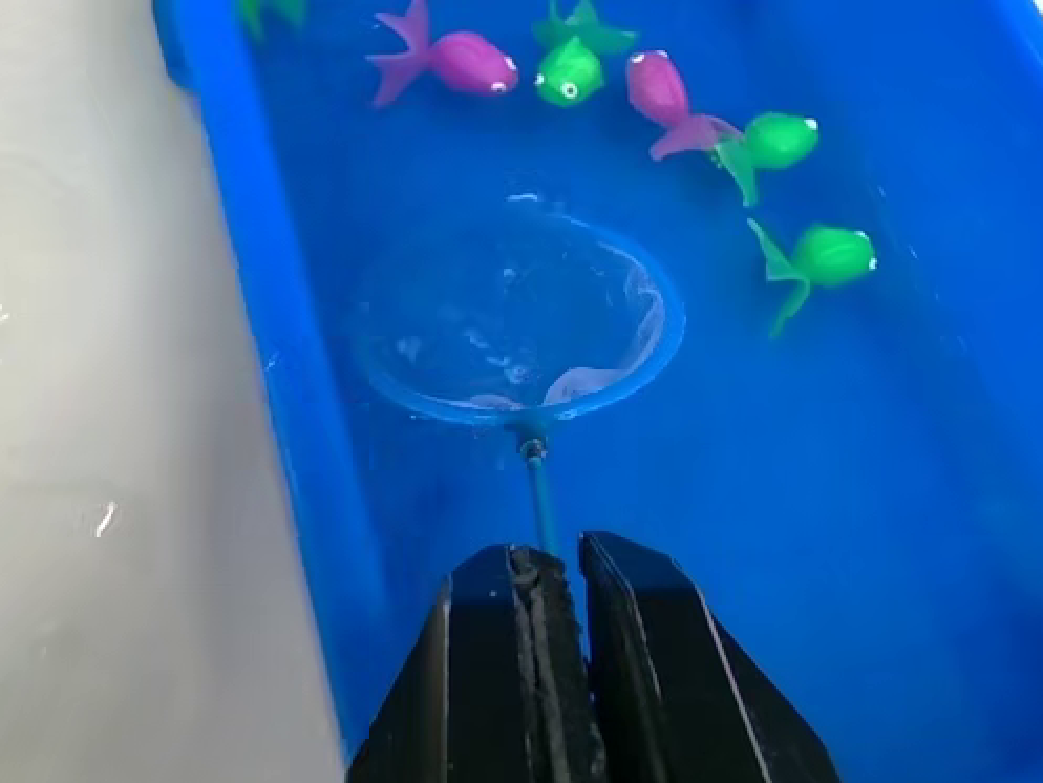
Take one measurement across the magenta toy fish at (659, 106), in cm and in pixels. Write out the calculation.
Actual span ≈ 2.8 cm
Endpoints: (628, 71), (700, 150)
Apparent span = √((700 - 628)² + (150 - 71)²) = 107 px
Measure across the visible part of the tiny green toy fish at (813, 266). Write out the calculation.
Actual span ≈ 2.7 cm
Endpoints: (767, 276), (874, 254)
Apparent span = √((874 - 767)² + (276 - 254)²) = 109 px
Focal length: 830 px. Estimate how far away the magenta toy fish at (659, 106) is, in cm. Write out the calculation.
Depth = focal length × actual span / apparent span = 830 × 2.8 / 107 = 21.7 cm
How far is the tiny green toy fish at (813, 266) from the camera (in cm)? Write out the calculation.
Depth = focal length × actual span / apparent span = 830 × 2.7 / 109 = 20.6 cm
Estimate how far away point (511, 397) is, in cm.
17.0
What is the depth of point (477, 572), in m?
0.08
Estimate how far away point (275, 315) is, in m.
0.13
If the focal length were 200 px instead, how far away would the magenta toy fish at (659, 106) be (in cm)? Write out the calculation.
Depth = focal length × actual span / apparent span = 200 × 2.8 / 107 = 5.2 cm
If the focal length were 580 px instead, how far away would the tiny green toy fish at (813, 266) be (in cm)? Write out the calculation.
Depth = focal length × actual span / apparent span = 580 × 2.7 / 109 = 14.4 cm
